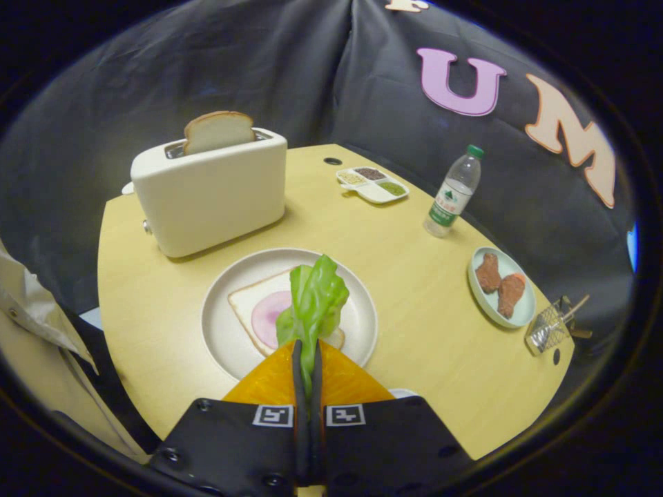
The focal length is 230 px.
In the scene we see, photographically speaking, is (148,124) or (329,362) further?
(148,124)

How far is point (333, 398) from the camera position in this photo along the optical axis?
0.244 feet

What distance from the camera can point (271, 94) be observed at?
2.019 ft

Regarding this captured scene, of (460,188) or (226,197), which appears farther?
(460,188)

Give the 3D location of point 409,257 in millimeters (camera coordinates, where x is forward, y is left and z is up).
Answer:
(394, -143, -18)

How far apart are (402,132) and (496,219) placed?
0.435 meters

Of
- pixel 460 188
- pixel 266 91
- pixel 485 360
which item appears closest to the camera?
pixel 485 360

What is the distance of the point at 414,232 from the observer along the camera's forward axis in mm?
450

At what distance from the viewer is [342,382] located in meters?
0.088

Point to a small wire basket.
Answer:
(547,331)

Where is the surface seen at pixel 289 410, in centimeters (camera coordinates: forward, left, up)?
(6.1, 1.3, -6.7)

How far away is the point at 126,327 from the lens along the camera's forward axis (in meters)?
0.196

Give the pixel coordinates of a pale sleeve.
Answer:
[12, 290]

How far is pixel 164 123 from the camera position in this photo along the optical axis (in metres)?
0.466

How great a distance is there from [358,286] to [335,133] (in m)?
0.802

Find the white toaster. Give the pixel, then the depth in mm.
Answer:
[208, 190], 239 mm

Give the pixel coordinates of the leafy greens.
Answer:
[315, 297]

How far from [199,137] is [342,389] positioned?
29.1 centimetres

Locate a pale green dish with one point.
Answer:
(525, 304)

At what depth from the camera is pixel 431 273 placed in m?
0.375

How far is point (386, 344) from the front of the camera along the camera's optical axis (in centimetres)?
26.9

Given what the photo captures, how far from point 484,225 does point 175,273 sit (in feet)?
2.505

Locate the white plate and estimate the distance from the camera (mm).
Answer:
(223, 345), 211 mm
